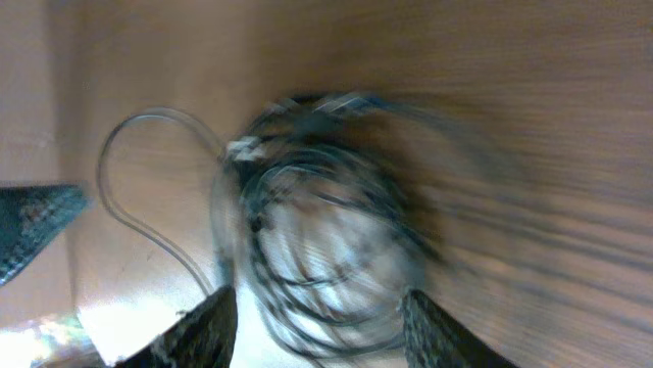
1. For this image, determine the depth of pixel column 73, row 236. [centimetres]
Estimated at 71.0 cm.
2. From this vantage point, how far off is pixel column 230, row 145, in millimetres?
253 mm.
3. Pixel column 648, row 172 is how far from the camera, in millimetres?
It's about 97 mm away.
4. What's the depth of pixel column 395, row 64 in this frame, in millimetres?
It's 152 mm away.
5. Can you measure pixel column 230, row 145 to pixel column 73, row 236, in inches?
26.4 in
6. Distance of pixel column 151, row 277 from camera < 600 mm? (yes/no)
yes
